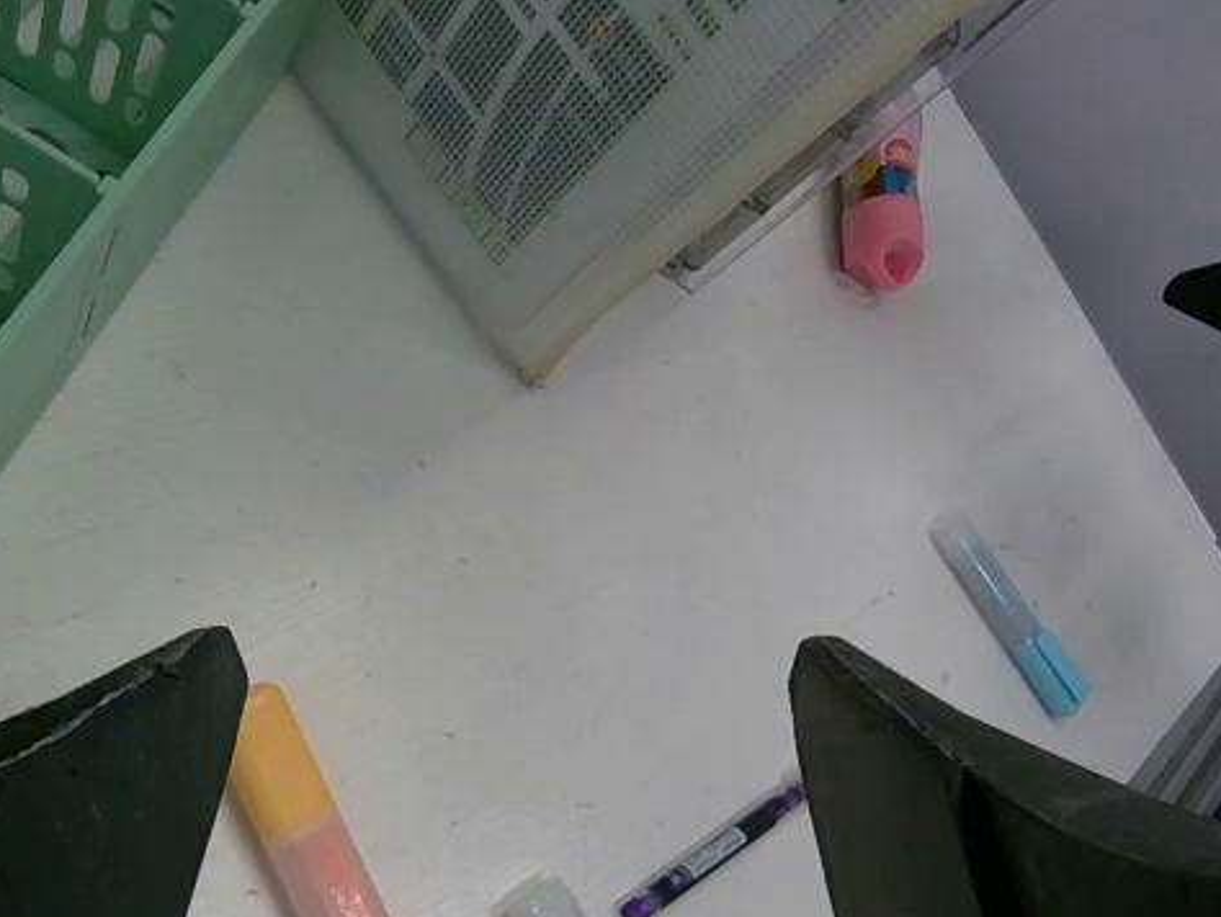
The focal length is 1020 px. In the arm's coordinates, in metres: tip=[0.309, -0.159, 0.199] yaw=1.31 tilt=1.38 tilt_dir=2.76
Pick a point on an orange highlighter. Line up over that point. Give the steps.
Orange highlighter: at (333, 884)
Spot straight below the gripper: (202, 842)
Offset right in the picture ≈ 0.036 m
Offset up in the picture ≈ -0.010 m
Picture right, in the arm's axes = (cos(yaw), sin(yaw)) = (cos(1.31), sin(1.31)) = (0.258, 0.966)
Picture up, in the arm's axes = (-sin(yaw), cos(yaw)) = (-0.966, 0.258)
Move = offset right × picture right + offset up × picture up = 0.036 × (0.258, 0.966) + (-0.010) × (-0.966, 0.258) = (0.019, 0.032) m
New position = tip + move = (0.309, -0.159) + (0.019, 0.032) = (0.328, -0.127) m
Length of the move = √(0.019² + 0.032²) = 0.037 m
Lined up before the move (within 0.02 m)? 0.037 ≥ 0.02, so no
